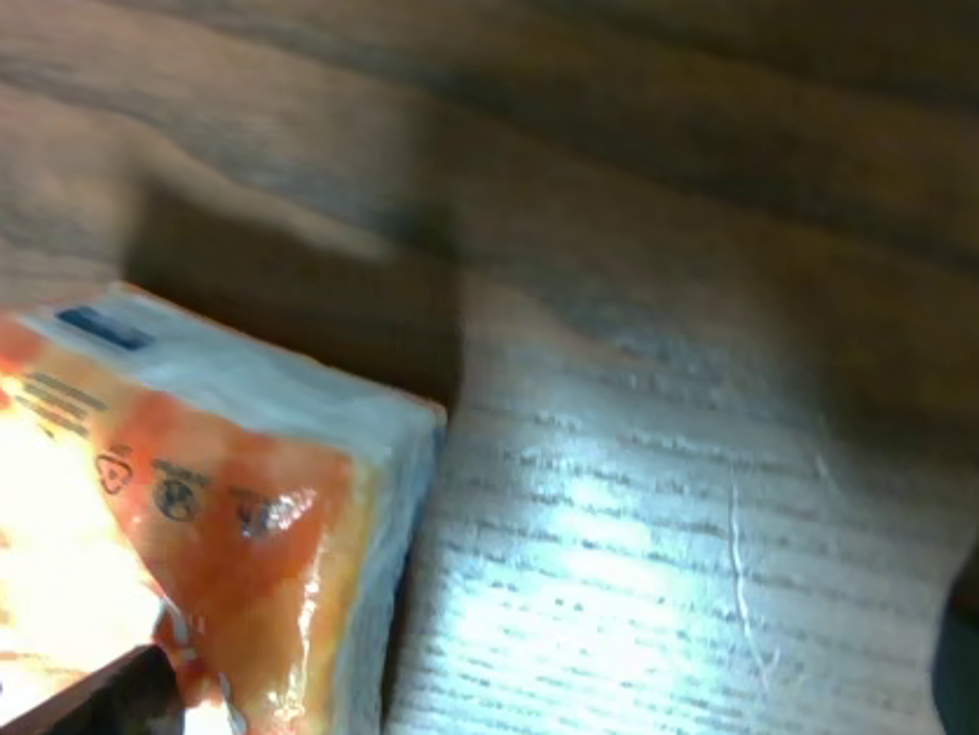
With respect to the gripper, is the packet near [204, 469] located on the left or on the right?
left

